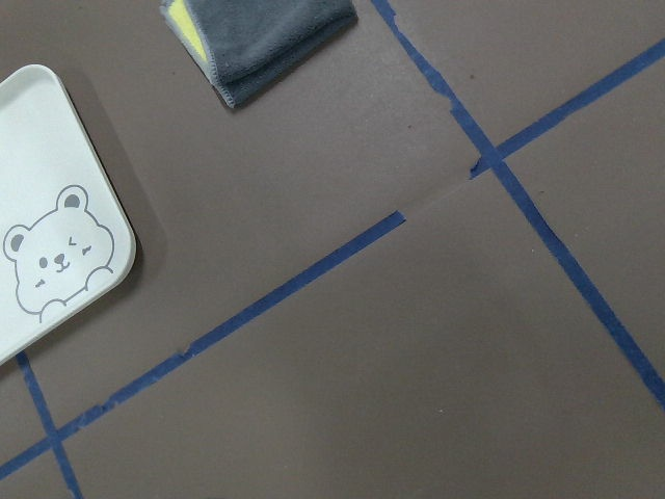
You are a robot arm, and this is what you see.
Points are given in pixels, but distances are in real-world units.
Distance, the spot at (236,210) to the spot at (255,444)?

Approximately 171 millimetres

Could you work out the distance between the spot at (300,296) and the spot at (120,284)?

Approximately 152 millimetres

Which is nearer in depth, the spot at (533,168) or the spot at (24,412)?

The spot at (533,168)

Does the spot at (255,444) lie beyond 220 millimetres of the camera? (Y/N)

Y

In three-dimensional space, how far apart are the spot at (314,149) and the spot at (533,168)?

Approximately 154 millimetres

